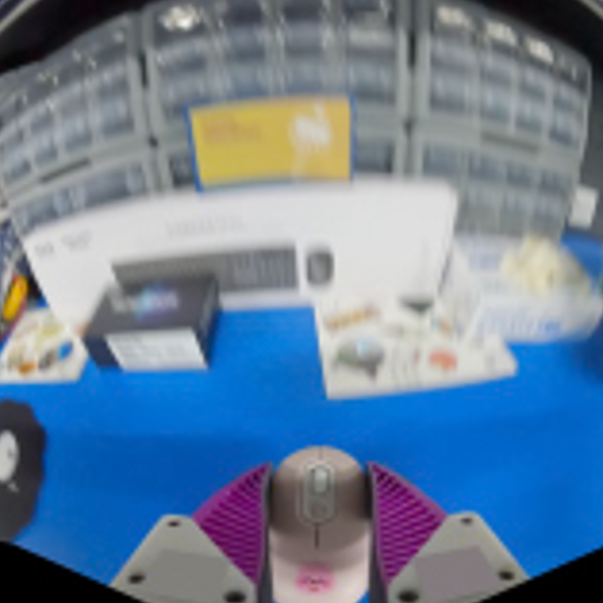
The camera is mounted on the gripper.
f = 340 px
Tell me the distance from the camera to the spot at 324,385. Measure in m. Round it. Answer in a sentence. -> The spot at 324,385 has a depth from the camera of 0.31 metres.
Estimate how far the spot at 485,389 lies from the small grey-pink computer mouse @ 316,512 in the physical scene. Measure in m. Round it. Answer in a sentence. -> The Euclidean distance from the small grey-pink computer mouse @ 316,512 to the spot at 485,389 measures 0.25 metres.
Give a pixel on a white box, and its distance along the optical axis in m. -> 170,274, 0.37 metres
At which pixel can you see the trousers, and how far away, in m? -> I can't see the trousers here.
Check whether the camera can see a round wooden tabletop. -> No.
